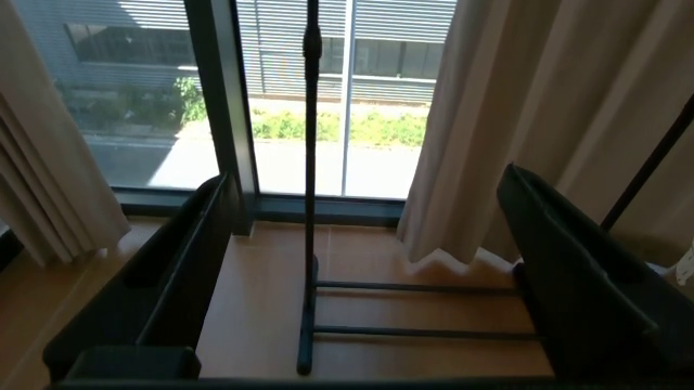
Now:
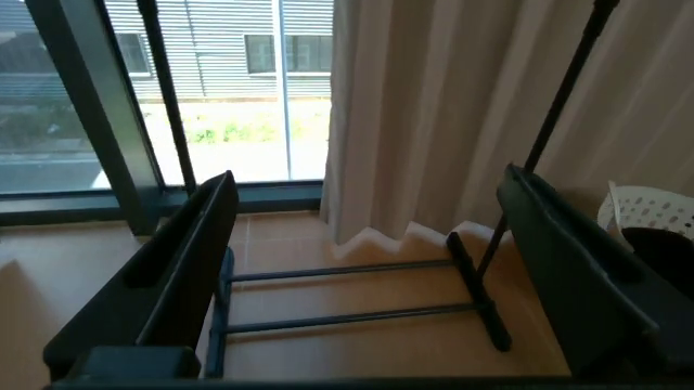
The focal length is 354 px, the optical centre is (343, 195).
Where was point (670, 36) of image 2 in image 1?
out of view
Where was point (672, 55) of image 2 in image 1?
out of view
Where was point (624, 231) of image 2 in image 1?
out of view
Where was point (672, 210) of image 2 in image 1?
out of view
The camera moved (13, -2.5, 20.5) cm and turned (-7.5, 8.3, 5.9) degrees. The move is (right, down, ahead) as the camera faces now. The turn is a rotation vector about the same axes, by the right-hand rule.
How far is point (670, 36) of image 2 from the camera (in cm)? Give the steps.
In image 1: out of view, so can't triangulate
Estimated depth ≈ 89.2 cm
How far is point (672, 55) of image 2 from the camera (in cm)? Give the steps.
In image 1: out of view, so can't triangulate
Estimated depth ≈ 93.4 cm
